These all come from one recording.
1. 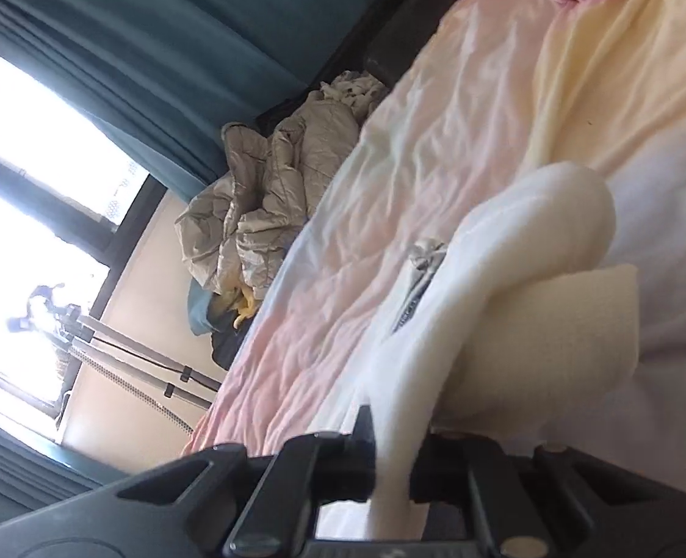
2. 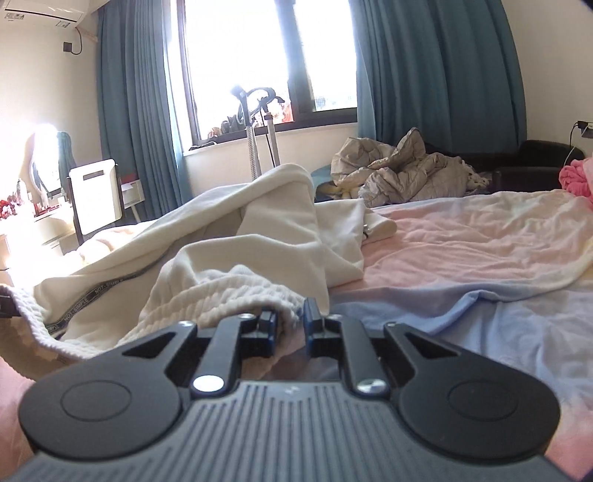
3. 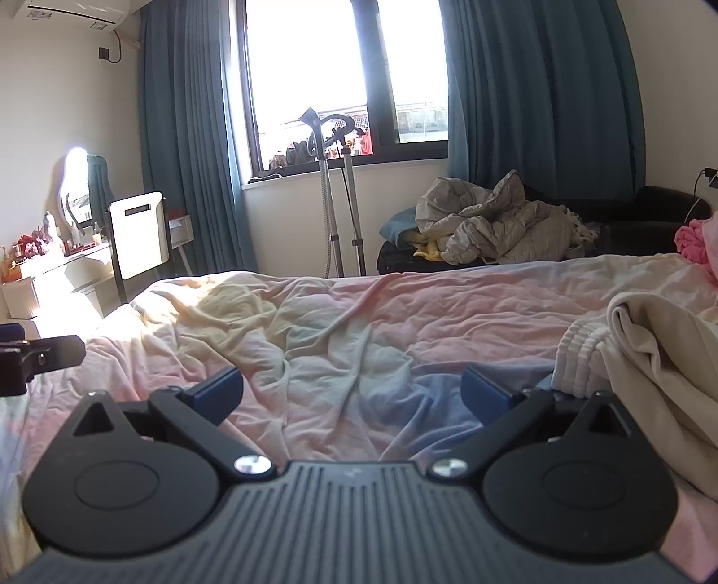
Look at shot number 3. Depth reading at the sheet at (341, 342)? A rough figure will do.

~0.4 meters.

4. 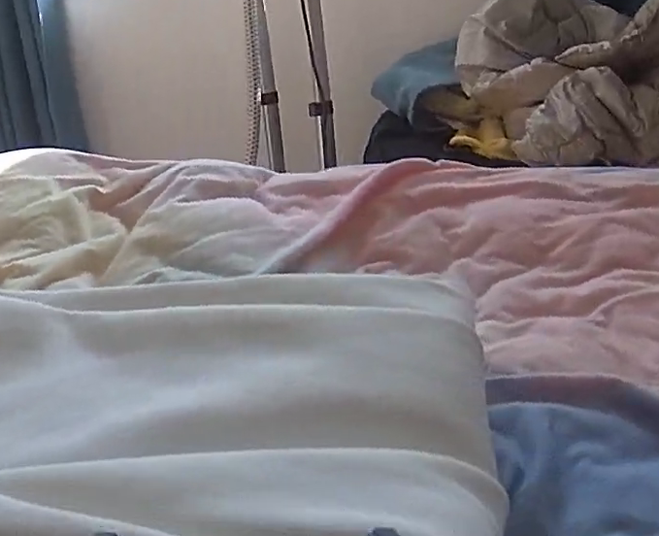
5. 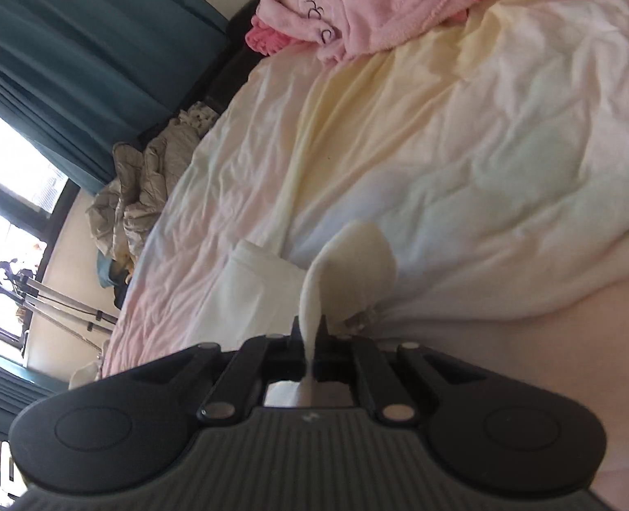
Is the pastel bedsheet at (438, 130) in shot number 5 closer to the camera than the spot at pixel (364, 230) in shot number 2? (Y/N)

Y.

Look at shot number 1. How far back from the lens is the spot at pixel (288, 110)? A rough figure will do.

~1.4 meters.

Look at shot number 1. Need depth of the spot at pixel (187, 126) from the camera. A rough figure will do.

~1.4 meters.

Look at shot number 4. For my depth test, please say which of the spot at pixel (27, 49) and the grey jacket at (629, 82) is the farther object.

The spot at pixel (27, 49).

